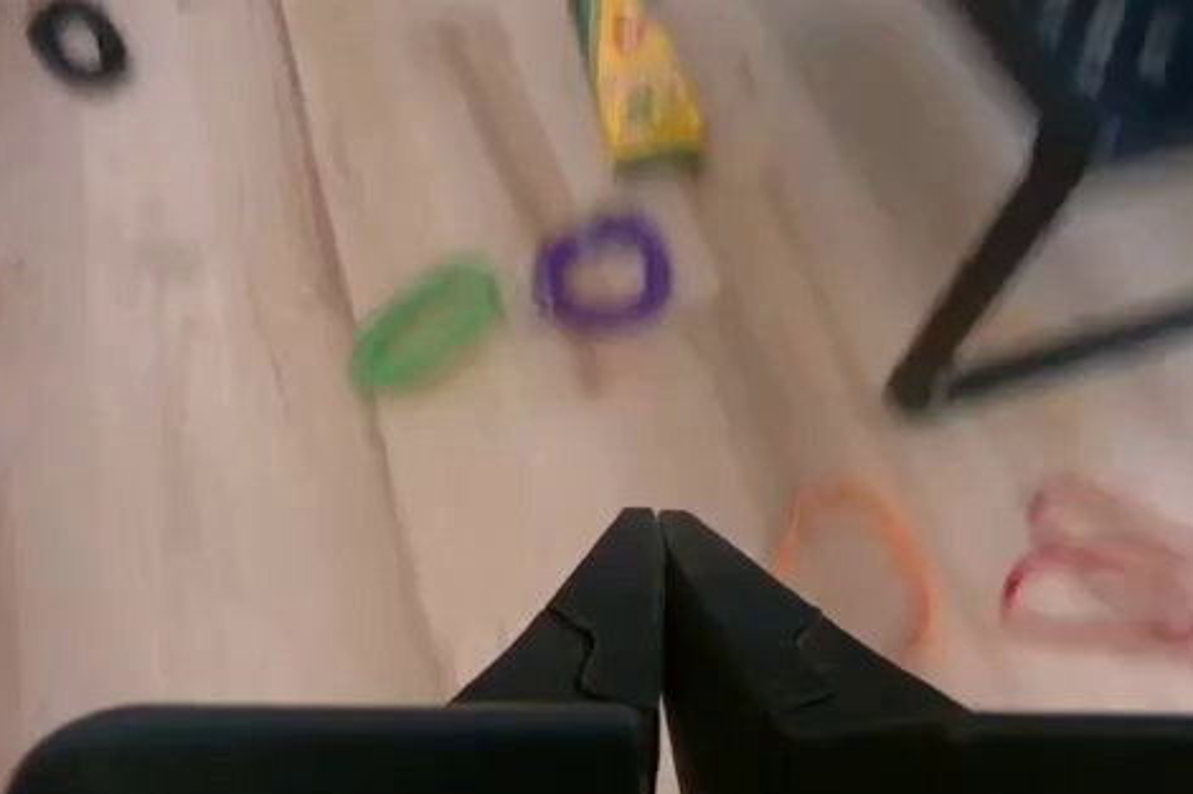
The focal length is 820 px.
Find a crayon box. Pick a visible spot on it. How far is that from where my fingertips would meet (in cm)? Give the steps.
Where the fingertips would meet: at (669, 540), depth: about 10.9 cm
Crayon box: at (640, 72), depth: about 33.4 cm
Ahead = object depth - fingertip depth = 33.4 - 10.9 = 22.5 cm
Right of the fingertips: about 1.0 cm
Down from the fingertips: about -15.2 cm
Total distance = sqrt(ahead^2 + right^2 + down^2) = sqrt(22.5^2 + 1.0^2 + (-15.2)^2) = 27.2 cm
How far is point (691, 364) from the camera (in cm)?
29.5
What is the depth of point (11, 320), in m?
0.306
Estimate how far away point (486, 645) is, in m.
0.254
